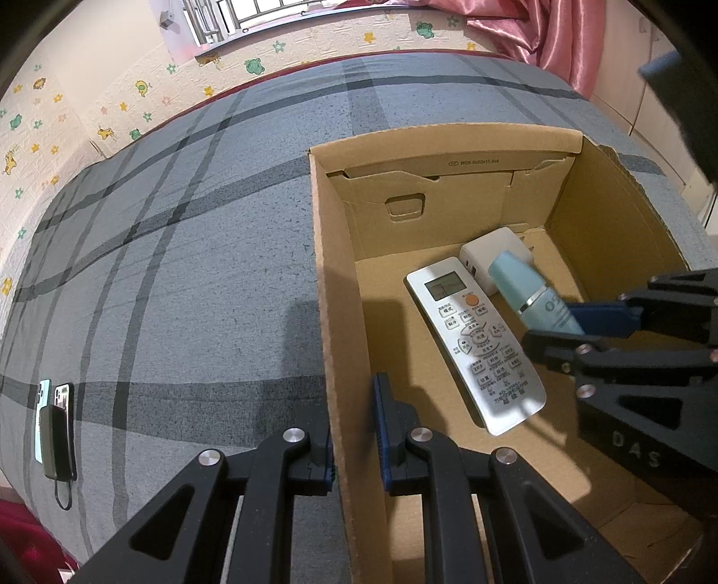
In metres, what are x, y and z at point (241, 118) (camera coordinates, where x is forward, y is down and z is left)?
(0.449, -0.409, 0.240)

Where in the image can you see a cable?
[70,500]

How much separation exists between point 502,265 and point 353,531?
14.4cm

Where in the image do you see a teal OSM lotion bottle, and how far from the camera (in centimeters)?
(529, 292), 12.4 centimeters

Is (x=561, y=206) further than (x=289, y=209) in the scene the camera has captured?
No

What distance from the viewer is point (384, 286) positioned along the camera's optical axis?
219mm

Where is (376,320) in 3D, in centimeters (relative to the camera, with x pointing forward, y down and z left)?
(20.7, 0.7, -1.7)

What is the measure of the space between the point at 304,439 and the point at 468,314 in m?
0.144

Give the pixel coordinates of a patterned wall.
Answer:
(92, 111)

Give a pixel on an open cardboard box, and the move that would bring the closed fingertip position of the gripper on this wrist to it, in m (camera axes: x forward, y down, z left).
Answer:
(334, 287), offset (-0.021, -0.044, 0.008)

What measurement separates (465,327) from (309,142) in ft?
1.109

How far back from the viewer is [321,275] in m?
0.102

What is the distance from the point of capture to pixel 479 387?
151mm

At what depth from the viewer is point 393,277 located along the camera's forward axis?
221mm

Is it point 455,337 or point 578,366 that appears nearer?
point 578,366

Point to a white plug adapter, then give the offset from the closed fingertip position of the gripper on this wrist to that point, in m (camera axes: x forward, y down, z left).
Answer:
[487,251], offset (0.058, -0.079, -0.101)

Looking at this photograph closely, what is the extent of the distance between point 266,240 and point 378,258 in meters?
0.120

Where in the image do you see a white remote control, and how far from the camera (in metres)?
(475, 342), 0.167 metres

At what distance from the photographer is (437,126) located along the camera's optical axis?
0.135 m

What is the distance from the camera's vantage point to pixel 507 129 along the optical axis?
0.132m

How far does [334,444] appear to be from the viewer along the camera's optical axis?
75mm

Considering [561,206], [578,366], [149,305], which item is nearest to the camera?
[578,366]

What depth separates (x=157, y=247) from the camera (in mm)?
309
